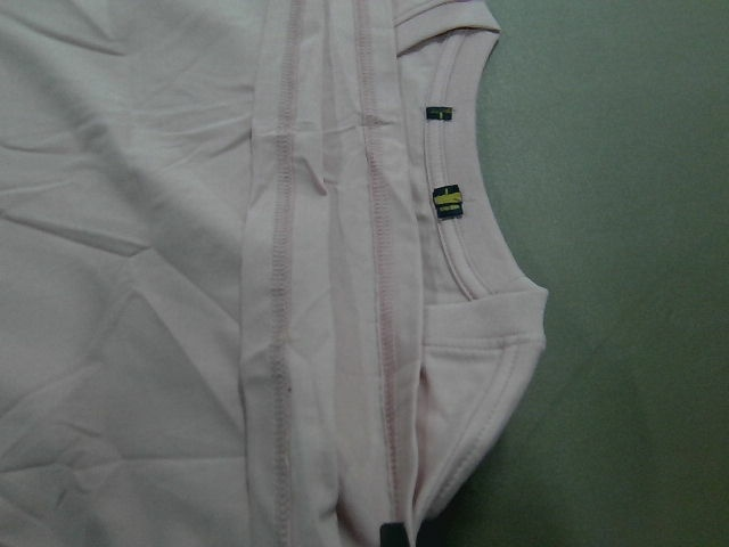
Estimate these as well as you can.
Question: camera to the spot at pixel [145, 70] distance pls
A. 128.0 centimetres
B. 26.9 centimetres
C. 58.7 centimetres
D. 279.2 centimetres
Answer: B. 26.9 centimetres

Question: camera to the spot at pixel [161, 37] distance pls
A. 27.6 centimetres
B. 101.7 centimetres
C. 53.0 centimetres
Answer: A. 27.6 centimetres

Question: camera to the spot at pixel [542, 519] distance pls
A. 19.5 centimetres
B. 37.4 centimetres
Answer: A. 19.5 centimetres

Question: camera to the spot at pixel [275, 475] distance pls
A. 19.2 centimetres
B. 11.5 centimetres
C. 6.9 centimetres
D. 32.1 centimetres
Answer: A. 19.2 centimetres

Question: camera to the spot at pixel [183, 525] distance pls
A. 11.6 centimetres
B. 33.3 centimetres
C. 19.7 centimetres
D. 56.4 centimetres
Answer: C. 19.7 centimetres

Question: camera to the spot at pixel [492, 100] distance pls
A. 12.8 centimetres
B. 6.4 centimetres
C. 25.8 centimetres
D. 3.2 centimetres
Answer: C. 25.8 centimetres

